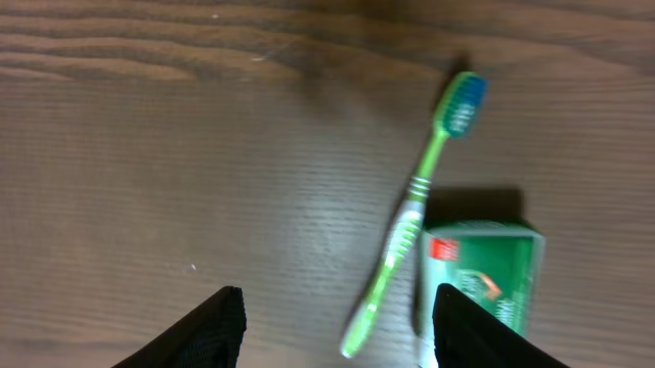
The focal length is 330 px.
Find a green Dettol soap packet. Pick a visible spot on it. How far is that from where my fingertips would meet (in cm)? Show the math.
Where the fingertips would meet: pixel (326, 302), depth ≈ 9.5 cm
Green Dettol soap packet: pixel (481, 256), depth ≈ 16.3 cm
Ahead = object depth − fingertip depth = 16.3 − 9.5 = 6.8 cm
Right of the fingertips ≈ 7.6 cm
Down from the fingertips ≈ 0.1 cm
Total distance = √(ahead² + right² + down²) = √(6.8² + 7.6² + 0.1²) = 10.2 cm
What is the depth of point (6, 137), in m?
0.203
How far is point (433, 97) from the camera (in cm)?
16.9
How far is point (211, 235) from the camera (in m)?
0.208
